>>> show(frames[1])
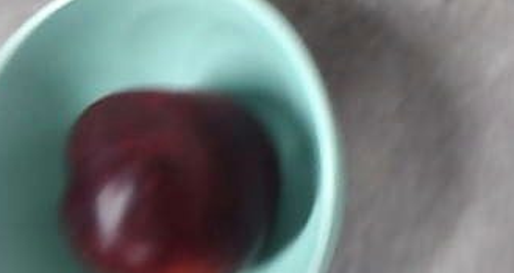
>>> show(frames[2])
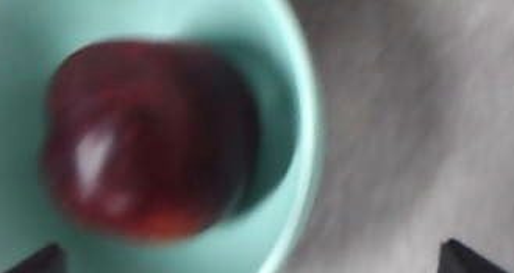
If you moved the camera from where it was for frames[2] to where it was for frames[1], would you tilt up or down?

up

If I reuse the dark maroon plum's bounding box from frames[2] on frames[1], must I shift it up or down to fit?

down

